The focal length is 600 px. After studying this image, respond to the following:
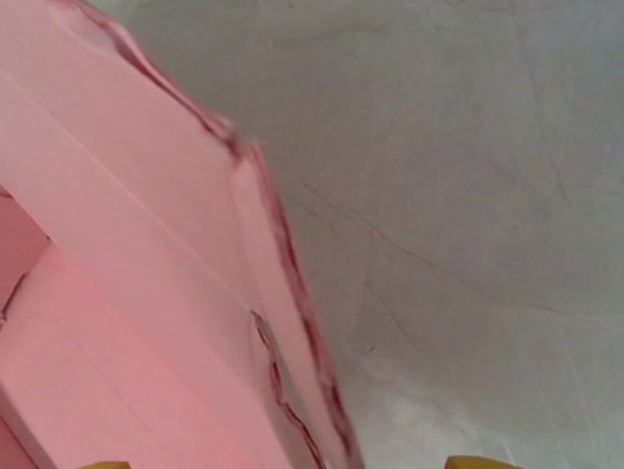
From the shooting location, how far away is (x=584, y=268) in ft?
0.56

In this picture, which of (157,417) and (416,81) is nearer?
(416,81)

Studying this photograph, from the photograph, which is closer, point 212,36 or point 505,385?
point 505,385

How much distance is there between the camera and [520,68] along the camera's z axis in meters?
0.18

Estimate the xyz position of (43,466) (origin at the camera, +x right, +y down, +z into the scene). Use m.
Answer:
(-0.117, 0.101, 0.249)

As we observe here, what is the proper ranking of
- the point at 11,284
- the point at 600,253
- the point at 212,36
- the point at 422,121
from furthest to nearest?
the point at 11,284 → the point at 212,36 → the point at 422,121 → the point at 600,253

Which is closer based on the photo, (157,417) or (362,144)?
(362,144)

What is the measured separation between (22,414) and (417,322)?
0.18 metres

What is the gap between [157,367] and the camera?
0.23m

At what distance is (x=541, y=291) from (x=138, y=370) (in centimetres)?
15.0

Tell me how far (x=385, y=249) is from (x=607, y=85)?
77 mm

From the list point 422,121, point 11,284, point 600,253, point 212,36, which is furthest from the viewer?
point 11,284

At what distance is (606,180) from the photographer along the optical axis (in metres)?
0.17

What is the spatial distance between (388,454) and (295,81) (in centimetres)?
12.8

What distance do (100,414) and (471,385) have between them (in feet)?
0.49

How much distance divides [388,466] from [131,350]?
0.360ft

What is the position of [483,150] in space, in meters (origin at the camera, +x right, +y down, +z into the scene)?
(0.051, -0.025, 0.184)

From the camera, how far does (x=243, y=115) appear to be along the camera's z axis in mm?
219

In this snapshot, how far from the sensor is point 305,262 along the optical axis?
0.21 metres

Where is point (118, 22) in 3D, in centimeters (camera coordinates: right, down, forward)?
(-7.9, -8.6, 24.5)

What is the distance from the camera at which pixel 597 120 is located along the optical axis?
0.17 meters

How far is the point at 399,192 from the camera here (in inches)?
7.64

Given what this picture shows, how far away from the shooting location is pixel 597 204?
0.561 feet
